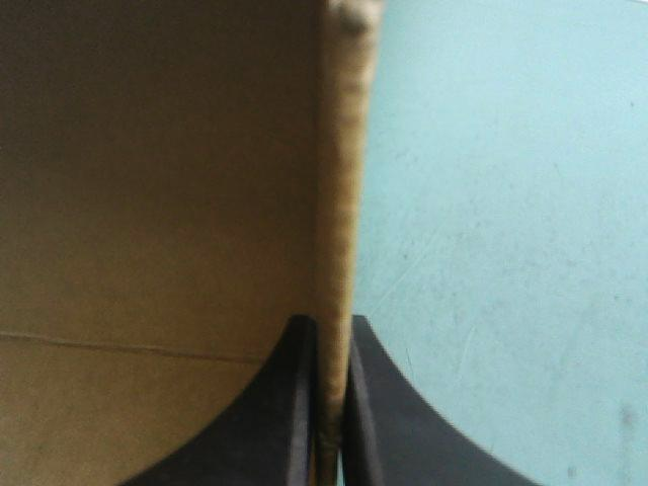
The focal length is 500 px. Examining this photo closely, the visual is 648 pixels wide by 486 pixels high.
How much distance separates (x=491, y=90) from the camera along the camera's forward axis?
345 mm

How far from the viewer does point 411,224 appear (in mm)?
276

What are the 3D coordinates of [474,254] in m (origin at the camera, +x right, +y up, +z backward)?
(0.081, -0.019, -0.267)

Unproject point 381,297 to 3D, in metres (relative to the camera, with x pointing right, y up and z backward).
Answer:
(0.029, -0.039, -0.250)

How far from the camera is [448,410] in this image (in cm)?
22.0

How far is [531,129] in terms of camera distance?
0.324 m

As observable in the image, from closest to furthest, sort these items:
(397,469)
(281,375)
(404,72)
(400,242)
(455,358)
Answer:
(397,469), (281,375), (455,358), (400,242), (404,72)

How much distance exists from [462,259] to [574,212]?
7.7 cm

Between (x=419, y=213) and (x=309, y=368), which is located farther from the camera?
(x=419, y=213)

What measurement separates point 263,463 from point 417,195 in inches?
9.35

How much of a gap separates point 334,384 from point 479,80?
30.5 centimetres

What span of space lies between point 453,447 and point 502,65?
0.343 m

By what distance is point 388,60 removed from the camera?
1.181ft

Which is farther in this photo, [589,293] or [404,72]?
[404,72]

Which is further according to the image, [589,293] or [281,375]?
[589,293]

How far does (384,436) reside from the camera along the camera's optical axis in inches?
2.80

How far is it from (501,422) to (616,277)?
0.105 metres

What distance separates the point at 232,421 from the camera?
0.075 m

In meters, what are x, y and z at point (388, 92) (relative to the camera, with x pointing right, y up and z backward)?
(0.044, 0.086, -0.339)

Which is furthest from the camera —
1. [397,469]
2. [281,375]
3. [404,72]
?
[404,72]

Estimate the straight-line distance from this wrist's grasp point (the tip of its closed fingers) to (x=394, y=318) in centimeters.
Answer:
12.7

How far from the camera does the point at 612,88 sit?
351 millimetres

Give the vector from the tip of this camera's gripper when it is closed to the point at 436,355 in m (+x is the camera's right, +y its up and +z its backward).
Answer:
(0.052, -0.031, -0.111)

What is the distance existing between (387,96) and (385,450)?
0.294 meters

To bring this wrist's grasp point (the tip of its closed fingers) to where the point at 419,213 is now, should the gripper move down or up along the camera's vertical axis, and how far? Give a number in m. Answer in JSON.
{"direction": "up", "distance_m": 0.036}

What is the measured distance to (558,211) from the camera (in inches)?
11.28

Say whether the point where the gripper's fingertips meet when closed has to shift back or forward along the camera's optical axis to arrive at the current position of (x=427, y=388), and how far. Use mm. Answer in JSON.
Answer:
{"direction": "forward", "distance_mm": 102}
